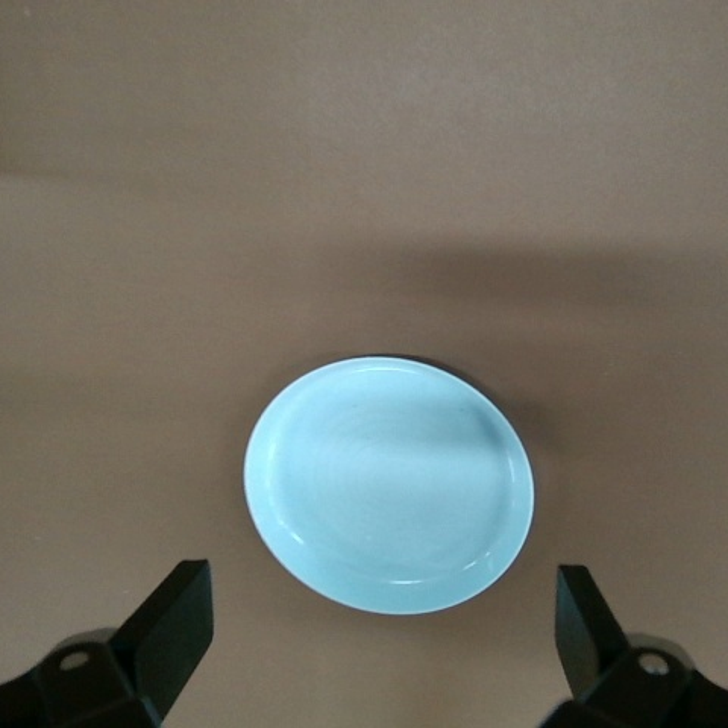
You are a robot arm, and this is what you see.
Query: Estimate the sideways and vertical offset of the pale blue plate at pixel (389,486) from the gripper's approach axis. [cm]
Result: Go 1.3 cm to the left and 4.5 cm down.
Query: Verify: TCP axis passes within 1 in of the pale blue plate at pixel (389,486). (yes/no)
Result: no
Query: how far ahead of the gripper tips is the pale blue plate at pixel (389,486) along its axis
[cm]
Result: 22.0 cm ahead.
